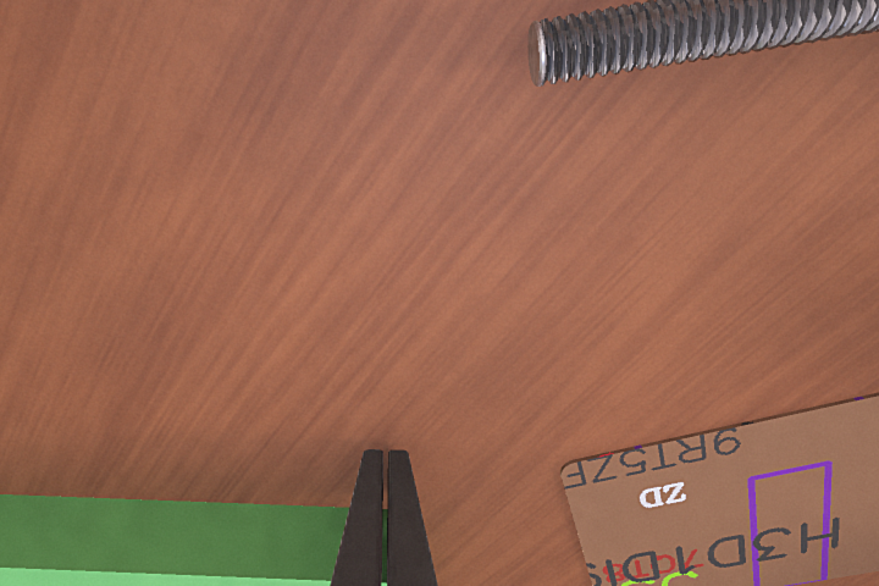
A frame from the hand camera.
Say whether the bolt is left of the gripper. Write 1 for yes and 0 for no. 0
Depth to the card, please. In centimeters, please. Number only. 11.4
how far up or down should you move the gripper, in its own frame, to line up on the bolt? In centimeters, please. up 8.2
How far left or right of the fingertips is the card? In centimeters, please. right 7.5
